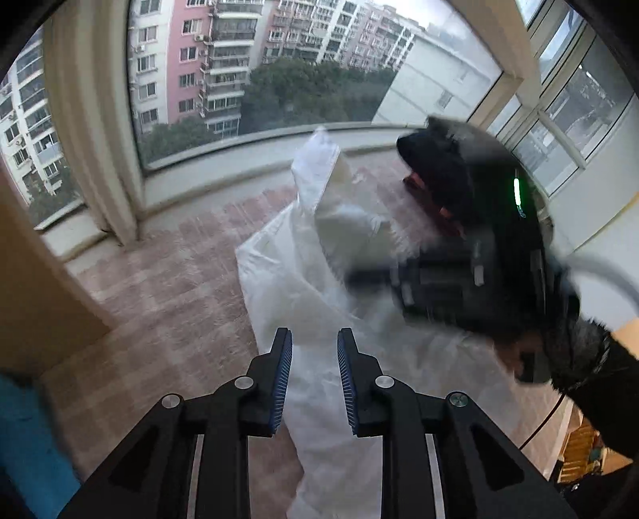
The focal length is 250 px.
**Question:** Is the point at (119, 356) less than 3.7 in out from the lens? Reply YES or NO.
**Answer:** NO

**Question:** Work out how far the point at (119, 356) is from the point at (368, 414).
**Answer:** It's about 7.3 in.

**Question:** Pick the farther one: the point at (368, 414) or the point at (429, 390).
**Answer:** That's the point at (429, 390).

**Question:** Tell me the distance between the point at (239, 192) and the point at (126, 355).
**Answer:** Estimated: 7.4 in.

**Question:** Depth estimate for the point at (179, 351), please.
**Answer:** Looks like 6.2 in.

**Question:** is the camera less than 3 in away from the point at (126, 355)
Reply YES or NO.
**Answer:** NO

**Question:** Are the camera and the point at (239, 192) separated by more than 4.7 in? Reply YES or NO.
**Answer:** YES

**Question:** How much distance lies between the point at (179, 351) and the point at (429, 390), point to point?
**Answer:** Somewhere around 8.7 in.

